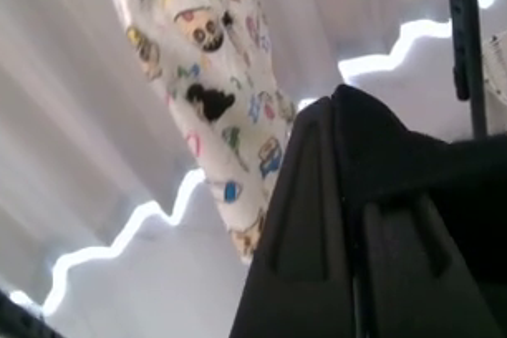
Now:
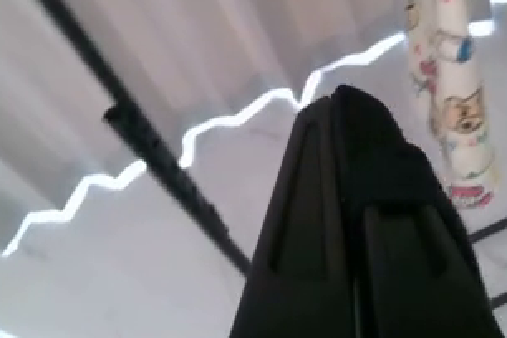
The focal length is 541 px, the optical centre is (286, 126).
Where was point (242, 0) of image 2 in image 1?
[88, 128]
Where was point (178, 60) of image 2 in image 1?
[30, 201]
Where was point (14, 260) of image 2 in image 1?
out of view
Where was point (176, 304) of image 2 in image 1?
out of view
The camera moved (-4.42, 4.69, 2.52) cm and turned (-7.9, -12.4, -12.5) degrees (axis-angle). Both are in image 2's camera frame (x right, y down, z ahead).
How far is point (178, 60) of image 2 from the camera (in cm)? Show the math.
Same point in image 1: (30, 201)
Lens distortion: small
Corrected for the turn = (30, 201) rotated by (7.9, 12.4, 12.5) degrees = (160, 83)
Disparity in y = 83 − 60 = 23 px
Pixels from centre = 83 − 126 = -43 px
Depth = (focal length × move down − pixels from centre × move ahead) ÷ disparity = (541 × 4.69 − (-43) × 2.52) ÷ 23 = (2537.29 − (-108.36)) ÷ 23 = 2645.65 ÷ 23 = 115.0 cm
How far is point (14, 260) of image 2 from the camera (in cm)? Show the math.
Same point in image 1: out of view, so can't triangulate
Depth ≈ 136.6 cm
